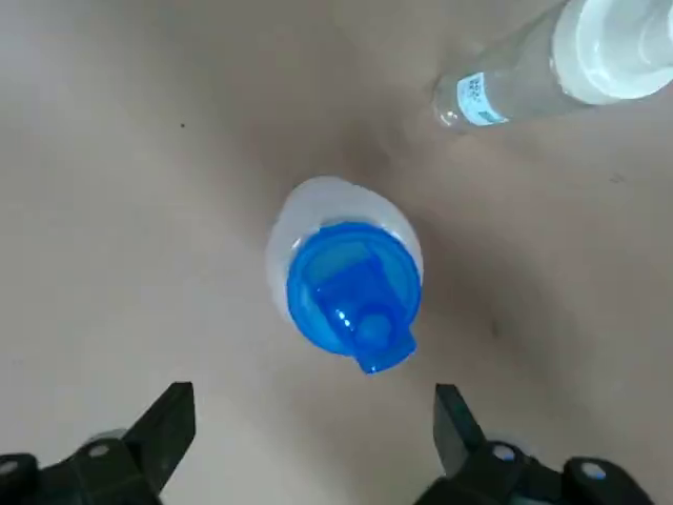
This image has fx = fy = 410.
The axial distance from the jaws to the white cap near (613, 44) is 5 cm.
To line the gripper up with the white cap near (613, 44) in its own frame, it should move 13 cm to the right and 14 cm up.
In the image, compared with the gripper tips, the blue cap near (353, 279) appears higher.
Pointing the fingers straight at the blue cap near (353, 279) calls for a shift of 1 cm to the right and 4 cm up.
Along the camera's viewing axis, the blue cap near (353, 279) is 18 cm out.
